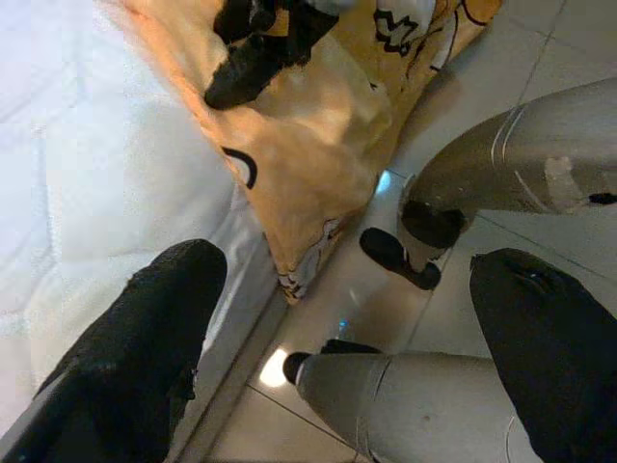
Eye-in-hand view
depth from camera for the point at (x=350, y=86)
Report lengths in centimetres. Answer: Roughly 32.1 centimeters
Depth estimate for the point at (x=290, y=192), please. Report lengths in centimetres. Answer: Roughly 32.1 centimeters
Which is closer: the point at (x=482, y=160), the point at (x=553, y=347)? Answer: The point at (x=553, y=347)
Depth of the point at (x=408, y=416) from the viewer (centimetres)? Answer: Roughly 24.2 centimeters
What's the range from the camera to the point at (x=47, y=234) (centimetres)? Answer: Roughly 23.4 centimeters
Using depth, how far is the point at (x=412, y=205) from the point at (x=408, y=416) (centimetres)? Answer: Roughly 30.9 centimeters
